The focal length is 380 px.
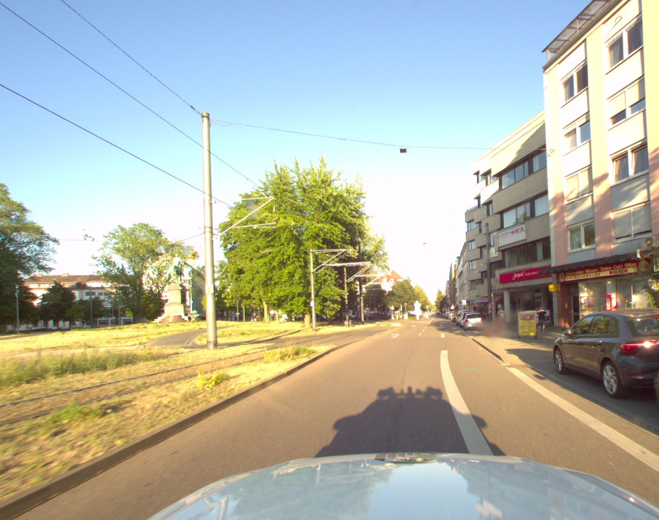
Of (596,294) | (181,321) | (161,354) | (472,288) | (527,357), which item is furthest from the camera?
(472,288)

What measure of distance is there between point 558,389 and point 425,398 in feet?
8.84

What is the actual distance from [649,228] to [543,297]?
73.8 feet

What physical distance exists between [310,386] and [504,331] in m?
21.4

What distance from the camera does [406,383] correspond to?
310 inches

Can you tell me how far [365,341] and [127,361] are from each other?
11750 mm

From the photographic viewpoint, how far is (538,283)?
30.6 m

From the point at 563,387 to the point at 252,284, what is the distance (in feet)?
115

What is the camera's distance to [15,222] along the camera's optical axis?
221 ft

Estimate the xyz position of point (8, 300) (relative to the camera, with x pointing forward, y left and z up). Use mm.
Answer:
(61950, 43506, -6154)

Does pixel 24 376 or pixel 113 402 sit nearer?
pixel 113 402

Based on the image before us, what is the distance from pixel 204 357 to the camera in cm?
1545

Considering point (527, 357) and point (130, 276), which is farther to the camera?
point (130, 276)

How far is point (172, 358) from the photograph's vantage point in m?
16.8

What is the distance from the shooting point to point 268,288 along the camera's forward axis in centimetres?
3894

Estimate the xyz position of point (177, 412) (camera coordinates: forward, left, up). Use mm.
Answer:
(5952, 2203, -2279)

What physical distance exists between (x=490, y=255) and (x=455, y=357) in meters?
37.6

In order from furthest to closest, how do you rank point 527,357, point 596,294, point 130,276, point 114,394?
point 130,276
point 596,294
point 527,357
point 114,394

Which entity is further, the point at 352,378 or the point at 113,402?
the point at 352,378

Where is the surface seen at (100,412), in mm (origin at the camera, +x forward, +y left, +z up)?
(6002, 3241, -2222)

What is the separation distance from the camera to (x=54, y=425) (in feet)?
19.2

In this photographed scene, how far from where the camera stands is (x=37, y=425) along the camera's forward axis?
5936mm

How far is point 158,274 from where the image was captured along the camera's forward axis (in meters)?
87.3
